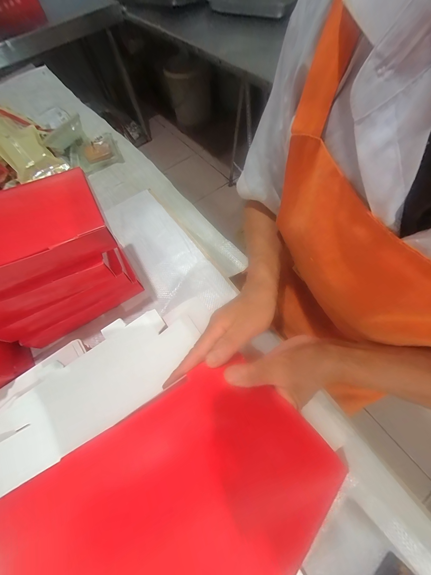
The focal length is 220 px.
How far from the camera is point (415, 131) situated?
0.117 metres

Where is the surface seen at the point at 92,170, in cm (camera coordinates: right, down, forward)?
(-31.4, -30.0, 56.3)

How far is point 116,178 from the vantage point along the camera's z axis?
0.542 meters

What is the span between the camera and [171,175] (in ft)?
5.130

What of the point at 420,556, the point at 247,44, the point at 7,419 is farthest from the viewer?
the point at 247,44

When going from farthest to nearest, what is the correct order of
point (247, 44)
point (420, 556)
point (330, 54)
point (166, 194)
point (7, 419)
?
point (247, 44), point (166, 194), point (7, 419), point (420, 556), point (330, 54)

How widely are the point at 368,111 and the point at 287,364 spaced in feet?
0.610

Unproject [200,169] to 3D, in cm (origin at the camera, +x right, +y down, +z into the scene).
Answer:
(-10.6, -85.5, 159.7)

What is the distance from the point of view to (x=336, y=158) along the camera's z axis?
0.557ft

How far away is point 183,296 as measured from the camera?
0.389m

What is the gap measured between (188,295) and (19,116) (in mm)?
726

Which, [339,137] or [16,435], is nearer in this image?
[339,137]

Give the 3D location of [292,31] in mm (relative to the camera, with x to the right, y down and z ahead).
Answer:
(63, -210, 181)

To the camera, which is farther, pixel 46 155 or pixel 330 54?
pixel 46 155

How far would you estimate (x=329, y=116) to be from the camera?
0.164m

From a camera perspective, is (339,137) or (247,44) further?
(247,44)

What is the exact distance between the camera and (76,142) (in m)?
0.577

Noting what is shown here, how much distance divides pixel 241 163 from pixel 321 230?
4.172 feet

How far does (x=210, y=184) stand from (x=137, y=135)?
2.946ft

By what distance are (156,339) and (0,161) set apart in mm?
608

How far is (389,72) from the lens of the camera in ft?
0.376

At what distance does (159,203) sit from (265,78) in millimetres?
1008

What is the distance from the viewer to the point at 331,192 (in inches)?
6.99
